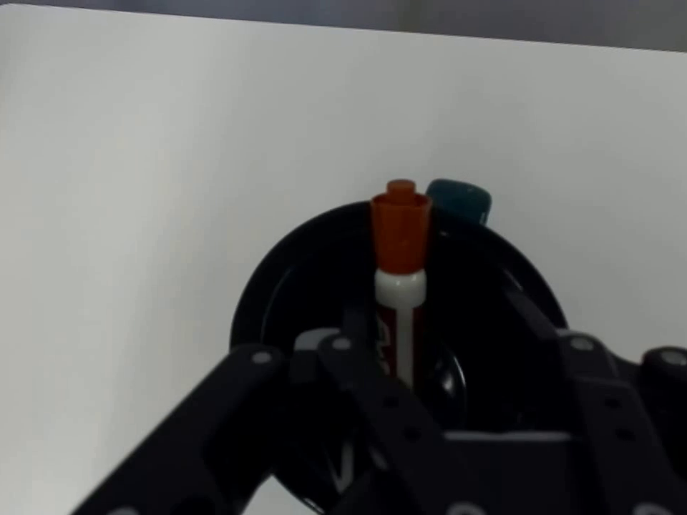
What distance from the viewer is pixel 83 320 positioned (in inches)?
9.76

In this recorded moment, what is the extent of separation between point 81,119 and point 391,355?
0.235 metres

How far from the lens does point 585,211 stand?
0.924 ft

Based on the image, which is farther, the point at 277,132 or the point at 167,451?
the point at 277,132

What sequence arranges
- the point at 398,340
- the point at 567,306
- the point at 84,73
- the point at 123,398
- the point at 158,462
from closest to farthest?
the point at 158,462 < the point at 398,340 < the point at 123,398 < the point at 567,306 < the point at 84,73

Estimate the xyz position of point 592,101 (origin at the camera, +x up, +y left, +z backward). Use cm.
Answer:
(9.2, -14.7, -31.4)

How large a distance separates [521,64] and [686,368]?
0.835 feet

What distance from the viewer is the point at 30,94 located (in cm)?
30.5

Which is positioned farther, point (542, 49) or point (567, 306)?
point (542, 49)

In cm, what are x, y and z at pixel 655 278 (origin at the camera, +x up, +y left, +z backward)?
(-1.1, -15.6, -26.6)

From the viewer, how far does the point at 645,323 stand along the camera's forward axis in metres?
0.256

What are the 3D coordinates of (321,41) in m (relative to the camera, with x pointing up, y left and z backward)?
(0.134, 0.014, -0.327)

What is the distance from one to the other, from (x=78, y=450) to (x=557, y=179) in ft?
0.888

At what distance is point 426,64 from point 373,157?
77mm

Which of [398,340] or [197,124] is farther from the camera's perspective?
[197,124]

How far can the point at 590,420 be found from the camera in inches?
3.64

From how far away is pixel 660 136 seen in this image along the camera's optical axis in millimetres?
304

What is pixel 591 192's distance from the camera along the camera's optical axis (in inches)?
11.30

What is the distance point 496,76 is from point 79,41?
256 millimetres

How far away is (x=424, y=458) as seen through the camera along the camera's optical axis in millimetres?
81

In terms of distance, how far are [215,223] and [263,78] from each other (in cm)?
10.1

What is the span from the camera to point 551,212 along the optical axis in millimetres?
280

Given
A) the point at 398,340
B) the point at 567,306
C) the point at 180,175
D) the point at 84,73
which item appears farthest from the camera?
the point at 84,73
